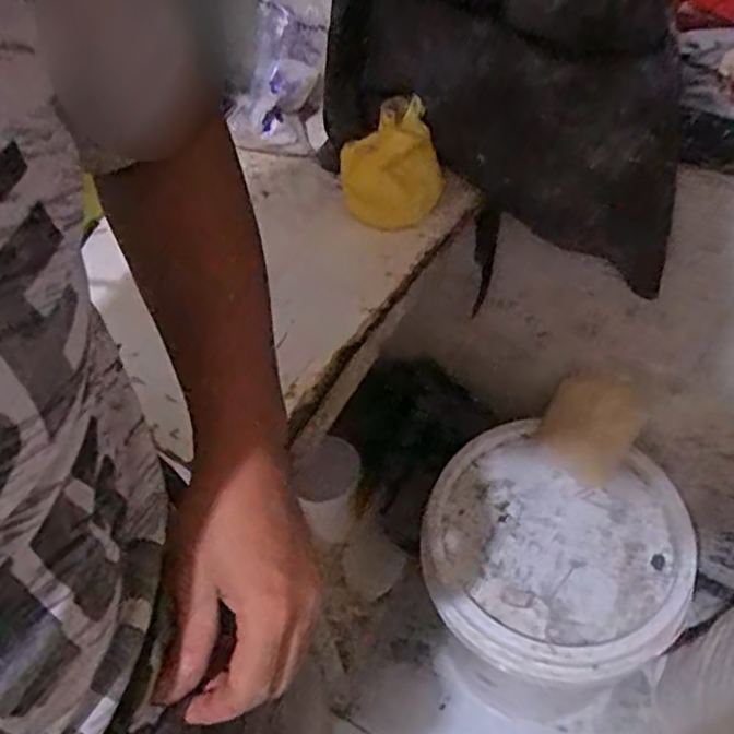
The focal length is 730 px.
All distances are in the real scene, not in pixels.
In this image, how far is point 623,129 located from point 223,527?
19.96 inches

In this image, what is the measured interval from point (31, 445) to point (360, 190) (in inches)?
19.31

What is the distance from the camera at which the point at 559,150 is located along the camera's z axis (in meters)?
0.680

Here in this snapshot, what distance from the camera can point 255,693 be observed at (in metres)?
0.330

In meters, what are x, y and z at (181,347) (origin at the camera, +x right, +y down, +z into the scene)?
(-0.098, -0.010, 0.384)

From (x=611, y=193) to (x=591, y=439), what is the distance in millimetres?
335

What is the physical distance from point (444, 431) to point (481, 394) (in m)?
0.079

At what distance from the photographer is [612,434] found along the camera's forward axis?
87.4 centimetres

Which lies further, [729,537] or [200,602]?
[729,537]

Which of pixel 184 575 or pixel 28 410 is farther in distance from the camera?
pixel 184 575

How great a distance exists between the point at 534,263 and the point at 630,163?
15.5 centimetres

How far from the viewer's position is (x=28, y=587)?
9.46 inches

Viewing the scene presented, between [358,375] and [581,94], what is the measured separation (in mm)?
314

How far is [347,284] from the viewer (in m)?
0.651

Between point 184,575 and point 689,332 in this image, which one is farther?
point 689,332

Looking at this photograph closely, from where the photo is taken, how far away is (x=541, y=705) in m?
1.093

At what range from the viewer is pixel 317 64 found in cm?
76.1

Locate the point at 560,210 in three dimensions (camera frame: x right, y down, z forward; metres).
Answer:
(0.191, -0.154, 0.713)

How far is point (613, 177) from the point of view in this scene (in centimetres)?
67.4

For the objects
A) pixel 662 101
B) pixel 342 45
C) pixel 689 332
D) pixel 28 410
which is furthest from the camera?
pixel 689 332

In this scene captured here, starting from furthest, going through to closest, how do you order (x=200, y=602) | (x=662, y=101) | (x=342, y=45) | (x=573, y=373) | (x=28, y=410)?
(x=573, y=373)
(x=342, y=45)
(x=662, y=101)
(x=200, y=602)
(x=28, y=410)

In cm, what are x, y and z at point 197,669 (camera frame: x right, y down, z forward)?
(-8.0, 14.2, 34.2)

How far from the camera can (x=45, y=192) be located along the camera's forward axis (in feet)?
0.687
